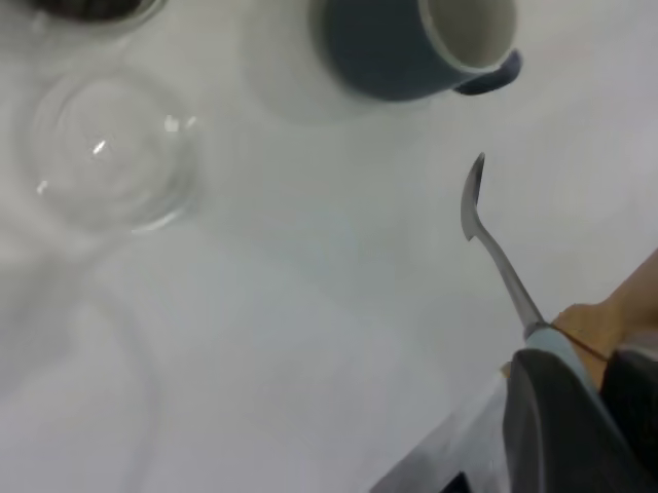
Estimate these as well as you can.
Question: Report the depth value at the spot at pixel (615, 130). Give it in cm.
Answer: Roughly 59.7 centimeters from the viewpoint.

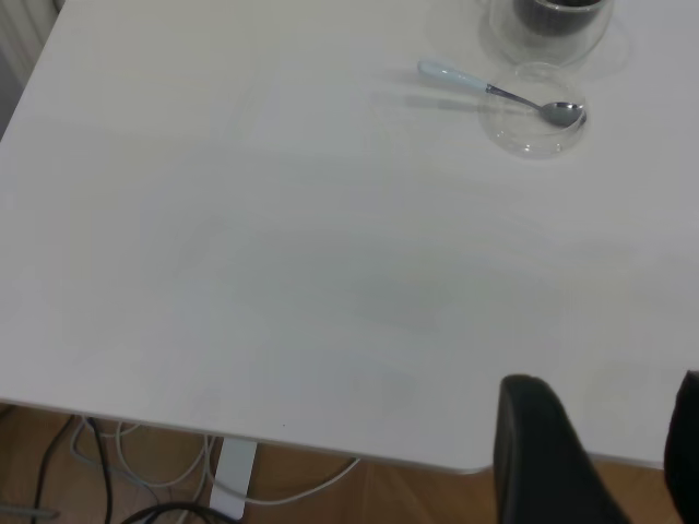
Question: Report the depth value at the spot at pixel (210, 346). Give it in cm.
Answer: Roughly 48.3 centimeters from the viewpoint.

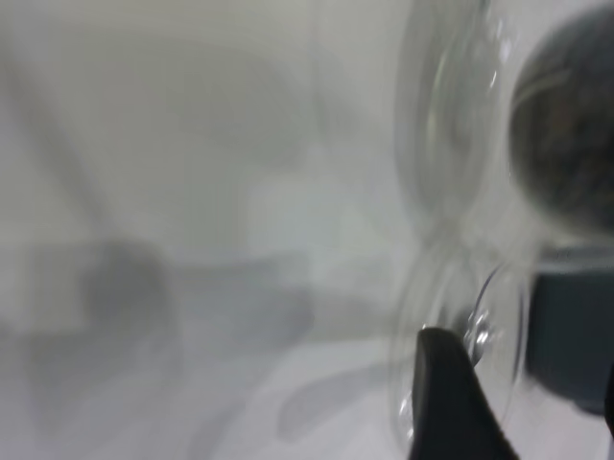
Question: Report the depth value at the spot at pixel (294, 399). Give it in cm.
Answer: Roughly 16.0 centimeters from the viewpoint.

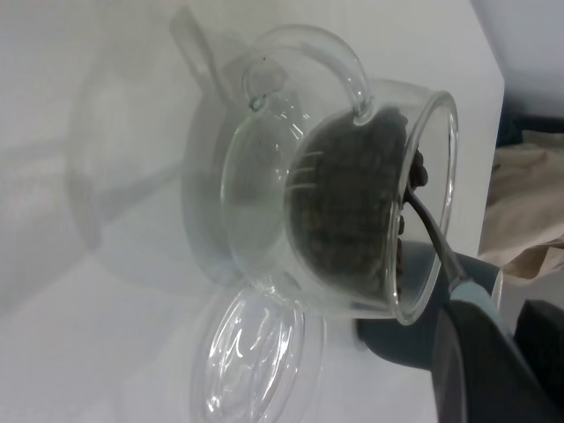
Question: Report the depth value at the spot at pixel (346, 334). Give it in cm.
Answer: Roughly 38.7 centimeters from the viewpoint.

